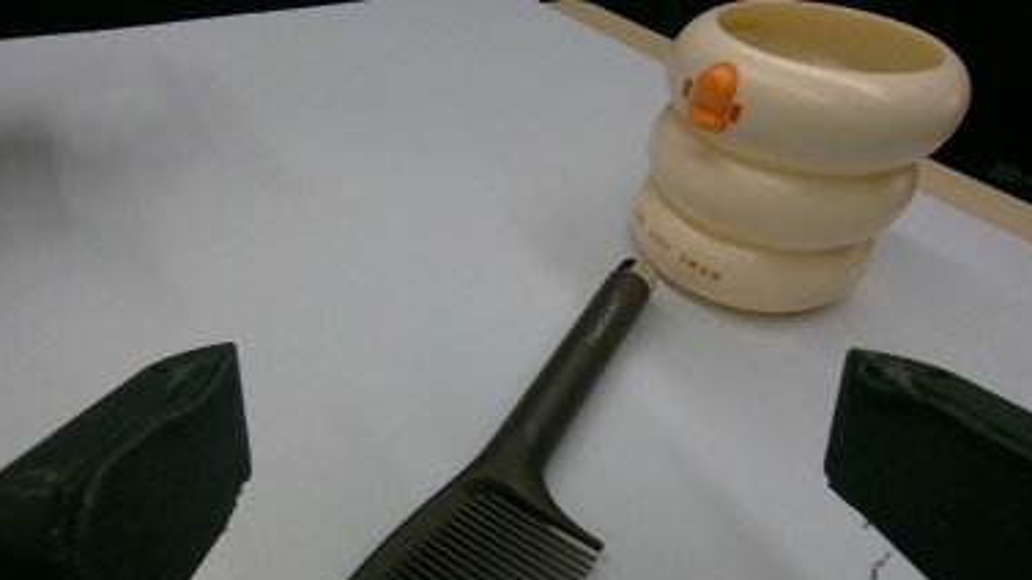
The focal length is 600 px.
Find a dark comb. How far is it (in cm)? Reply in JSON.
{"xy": [507, 504], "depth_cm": 17.1}
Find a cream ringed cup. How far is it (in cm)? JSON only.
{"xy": [792, 165], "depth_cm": 20.1}
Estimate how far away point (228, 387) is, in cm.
7.7
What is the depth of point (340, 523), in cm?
17.6
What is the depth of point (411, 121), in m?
0.36
